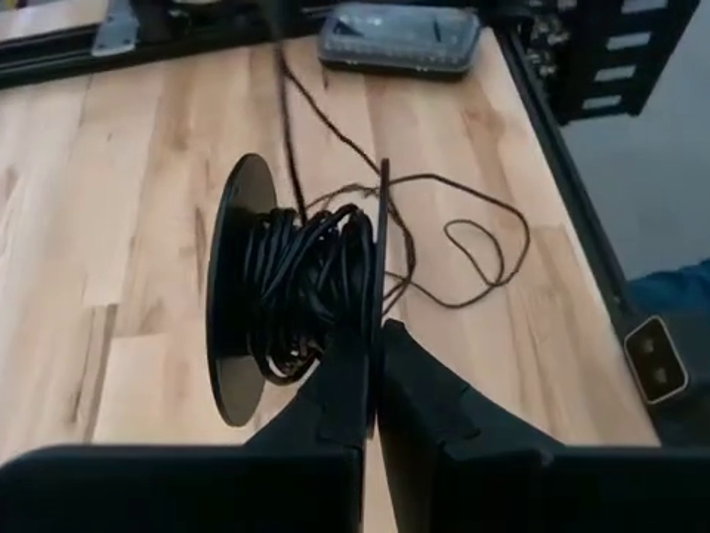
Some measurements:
Input: Which is farther from the spot the photo was taken from, the spot at pixel column 68, row 48 or the spot at pixel column 145, row 216?
Output: the spot at pixel column 68, row 48
Input: The spot at pixel column 565, row 228 — depth? No need to be exact.
Output: approximately 38 cm
Input: If you measured from the camera, would the spot at pixel column 28, row 36 or the spot at pixel column 703, row 42 be closer?
Output: the spot at pixel column 28, row 36
Input: how far away is the spot at pixel column 271, row 113 from the camera in this shot
No need to be exact.
Output: approximately 48 cm
Input: Distance, the spot at pixel column 271, row 113 to the spot at pixel column 68, row 48? No need to be exact.
Output: approximately 30 cm
Input: What is the distance between the spot at pixel column 145, row 216 and the spot at pixel column 565, row 228, measured point to point? No need to be exact.
Output: approximately 35 cm
Input: How far back from the lens is the spot at pixel column 96, row 375? No need to be exact.
Output: approximately 34 cm
